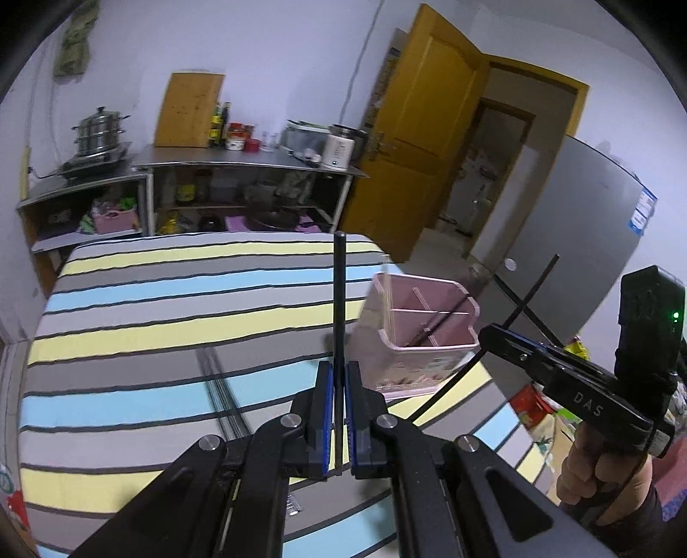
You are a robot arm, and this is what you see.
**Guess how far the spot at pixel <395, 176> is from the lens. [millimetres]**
1566

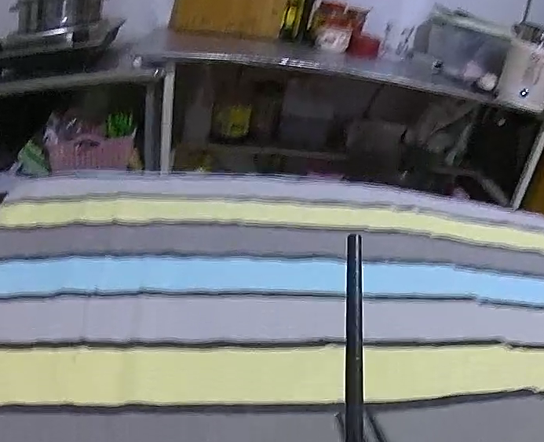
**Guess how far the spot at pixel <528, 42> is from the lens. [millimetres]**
1117

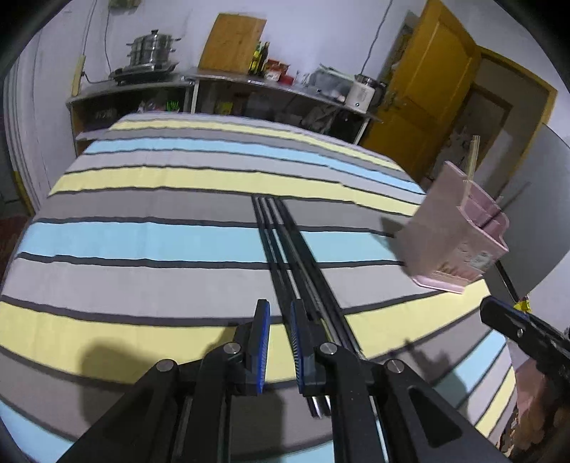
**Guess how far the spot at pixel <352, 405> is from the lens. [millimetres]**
49

